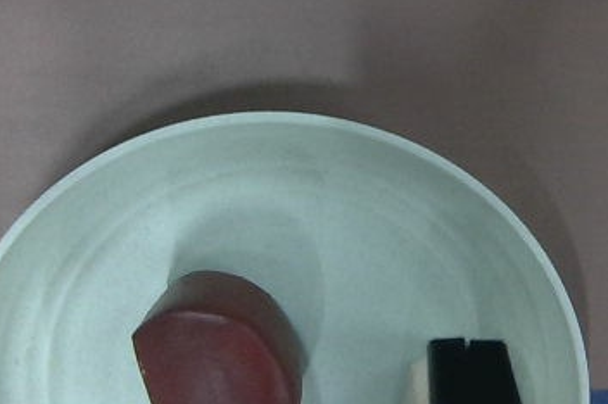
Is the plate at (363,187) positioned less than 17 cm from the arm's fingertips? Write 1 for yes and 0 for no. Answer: 1
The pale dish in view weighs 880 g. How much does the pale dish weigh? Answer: The pale dish weighs 880 g.
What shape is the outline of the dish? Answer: Round, with a curved rim
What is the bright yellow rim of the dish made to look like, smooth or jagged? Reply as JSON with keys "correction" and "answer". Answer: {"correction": "The rim is not bright yellow; it is a pale green or whitish colour.", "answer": "smooth"}
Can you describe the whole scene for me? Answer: A pale dish sits on a dull brownish-grey surface, with its lower part cut off by the edge of the photo. On it are a dark red object to the left of centre and a black object to the right. The lighting is dim, and soft shadows fall around the dish and the red object.
